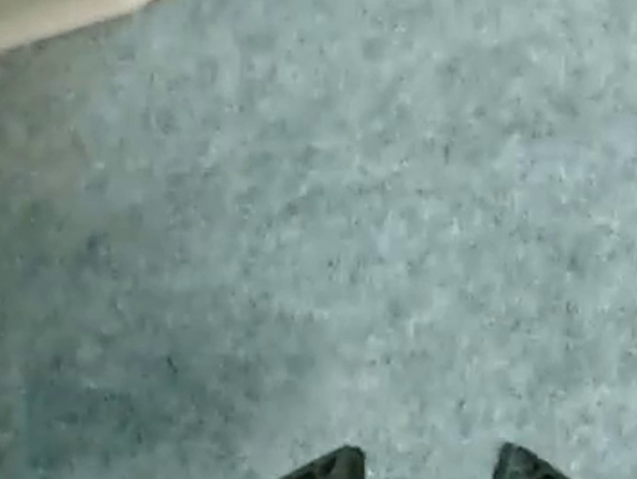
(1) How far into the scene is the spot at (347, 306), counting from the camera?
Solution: 8.1 in
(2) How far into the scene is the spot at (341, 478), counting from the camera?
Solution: 4.6 in
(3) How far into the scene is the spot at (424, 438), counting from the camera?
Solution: 7.7 in
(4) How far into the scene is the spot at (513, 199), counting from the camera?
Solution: 8.1 in
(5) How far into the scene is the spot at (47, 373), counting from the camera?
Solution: 8.4 in
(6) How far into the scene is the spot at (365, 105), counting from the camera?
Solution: 8.6 in
